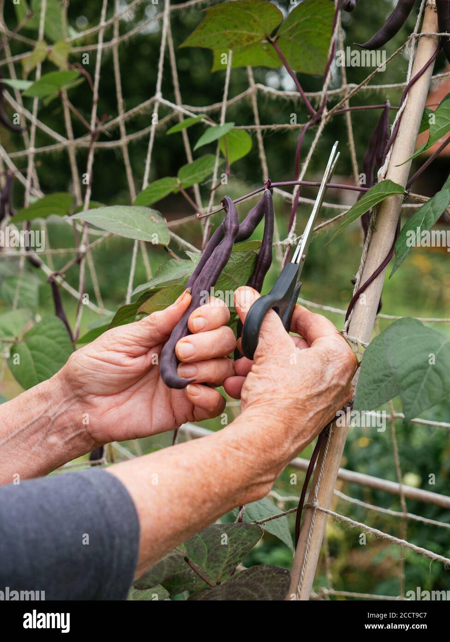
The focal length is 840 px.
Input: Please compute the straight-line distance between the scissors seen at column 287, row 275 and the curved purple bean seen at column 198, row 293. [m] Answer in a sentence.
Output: The 3D distance between the scissors seen at column 287, row 275 and the curved purple bean seen at column 198, row 293 comes to 0.060 m.
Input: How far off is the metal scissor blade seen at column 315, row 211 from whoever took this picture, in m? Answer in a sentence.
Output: Looking through the camera, the metal scissor blade seen at column 315, row 211 is about 0.568 m away.
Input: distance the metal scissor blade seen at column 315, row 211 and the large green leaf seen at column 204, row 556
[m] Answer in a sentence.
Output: The metal scissor blade seen at column 315, row 211 and the large green leaf seen at column 204, row 556 are 0.257 m apart.
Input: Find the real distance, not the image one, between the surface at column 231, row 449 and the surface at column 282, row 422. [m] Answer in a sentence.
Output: A string stretched from the surface at column 231, row 449 to the surface at column 282, row 422 would measure 0.038 m.
